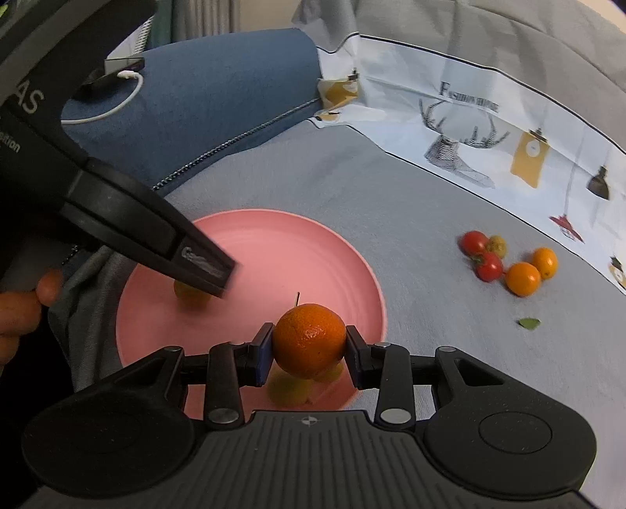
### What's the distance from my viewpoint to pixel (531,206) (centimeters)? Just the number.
36.3

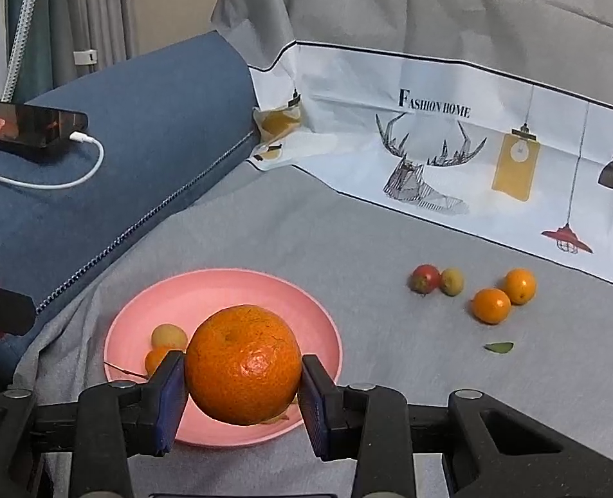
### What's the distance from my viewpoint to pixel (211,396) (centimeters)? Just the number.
12.2

